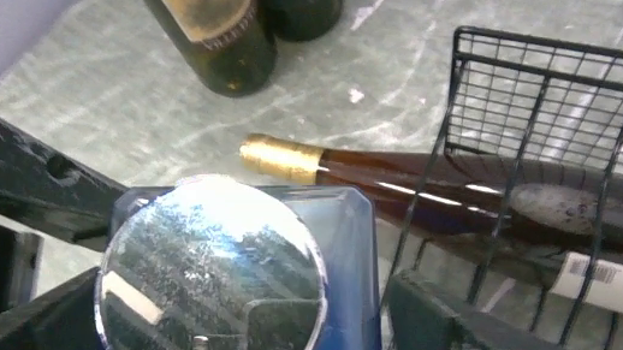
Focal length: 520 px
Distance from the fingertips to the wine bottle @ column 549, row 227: 20.6 cm.
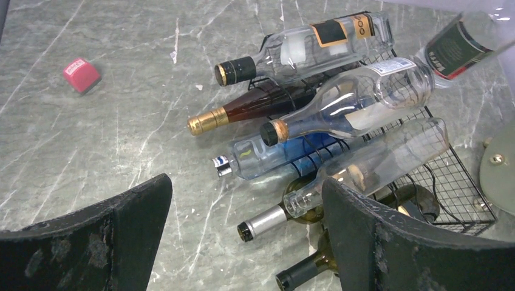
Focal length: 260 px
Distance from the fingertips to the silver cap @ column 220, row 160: 24.1 cm.
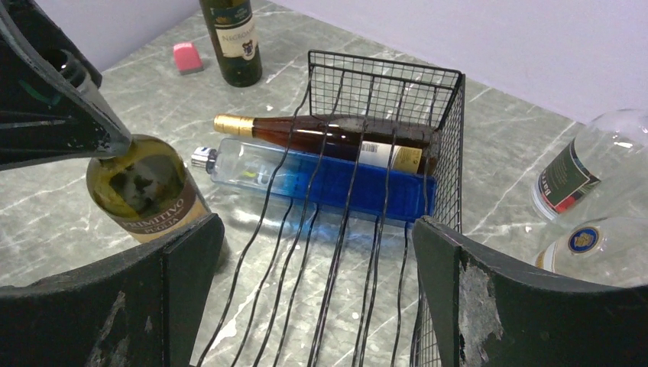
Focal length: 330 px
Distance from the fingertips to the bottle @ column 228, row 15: 44.9 cm.
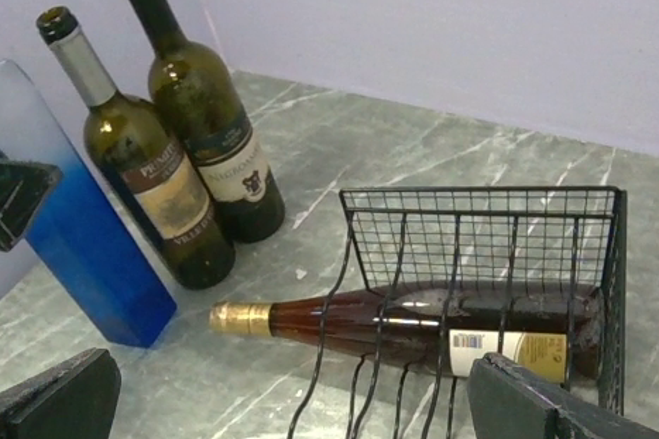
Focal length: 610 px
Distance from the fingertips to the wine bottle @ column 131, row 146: 40.7 cm.
